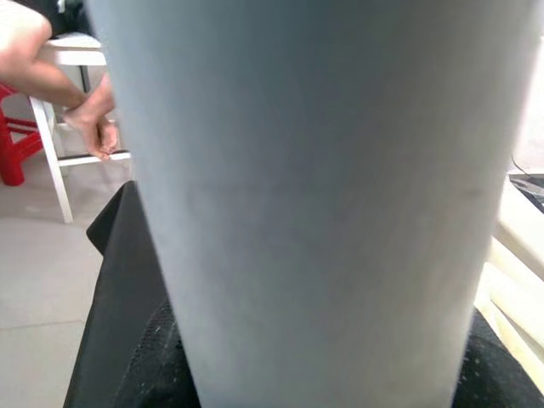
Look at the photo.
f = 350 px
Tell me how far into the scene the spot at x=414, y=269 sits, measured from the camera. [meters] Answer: 0.052
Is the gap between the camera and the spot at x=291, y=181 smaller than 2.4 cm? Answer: No
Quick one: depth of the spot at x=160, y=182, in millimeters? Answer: 56
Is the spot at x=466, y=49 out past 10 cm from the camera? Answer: No
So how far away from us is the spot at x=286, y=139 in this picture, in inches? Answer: 1.8
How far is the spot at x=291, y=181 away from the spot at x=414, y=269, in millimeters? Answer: 23
